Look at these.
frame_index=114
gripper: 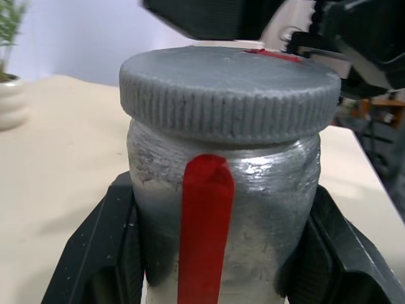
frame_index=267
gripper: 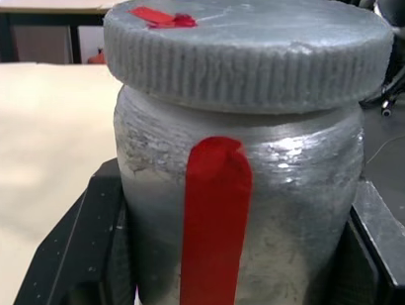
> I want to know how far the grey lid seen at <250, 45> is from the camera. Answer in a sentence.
The grey lid seen at <250, 45> sits about 53 millimetres away.
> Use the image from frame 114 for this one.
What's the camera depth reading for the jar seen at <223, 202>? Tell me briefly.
Depth: 58 millimetres.
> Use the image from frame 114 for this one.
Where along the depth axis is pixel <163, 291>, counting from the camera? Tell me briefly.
71 millimetres from the camera.
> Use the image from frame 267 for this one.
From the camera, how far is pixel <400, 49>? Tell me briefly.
Estimated at 336 millimetres.
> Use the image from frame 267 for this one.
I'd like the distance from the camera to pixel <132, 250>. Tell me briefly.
Somewhere near 75 millimetres.
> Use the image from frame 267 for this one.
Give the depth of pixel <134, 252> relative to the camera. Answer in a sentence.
Pixel <134, 252> sits about 75 millimetres away.
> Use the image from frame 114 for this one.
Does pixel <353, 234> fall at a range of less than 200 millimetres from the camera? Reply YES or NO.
YES
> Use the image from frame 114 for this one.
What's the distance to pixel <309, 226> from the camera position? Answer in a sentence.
The camera is 69 millimetres from pixel <309, 226>.
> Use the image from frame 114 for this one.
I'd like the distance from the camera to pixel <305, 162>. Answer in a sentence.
Its depth is about 63 millimetres.
